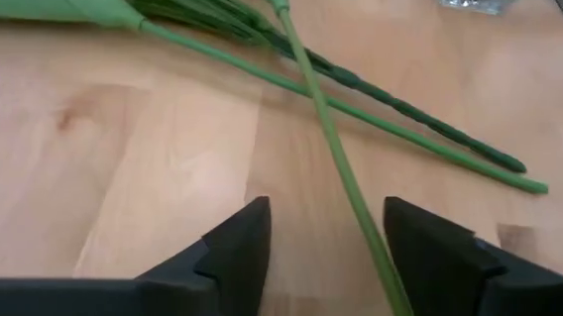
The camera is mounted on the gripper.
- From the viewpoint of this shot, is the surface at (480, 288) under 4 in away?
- Yes.
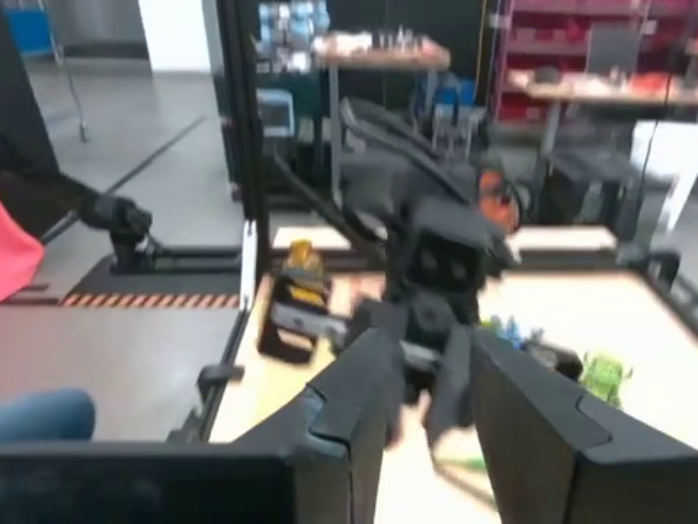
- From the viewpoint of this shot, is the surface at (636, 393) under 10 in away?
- No.
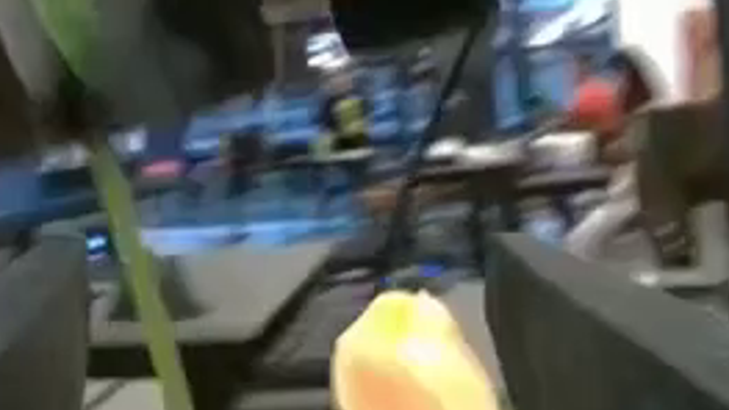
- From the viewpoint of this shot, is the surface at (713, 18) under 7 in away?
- No.
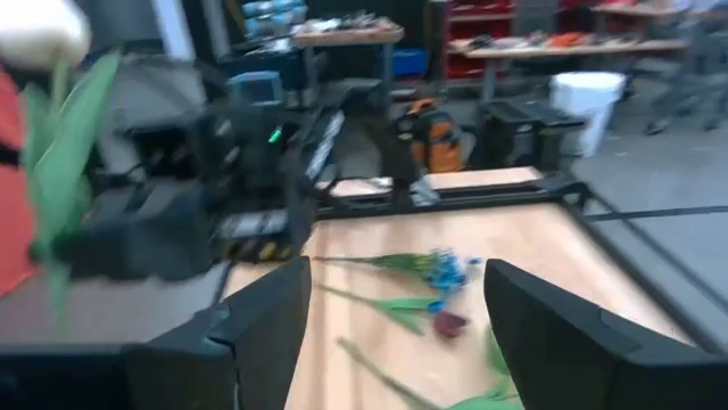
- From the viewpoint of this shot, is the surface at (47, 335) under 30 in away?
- No.
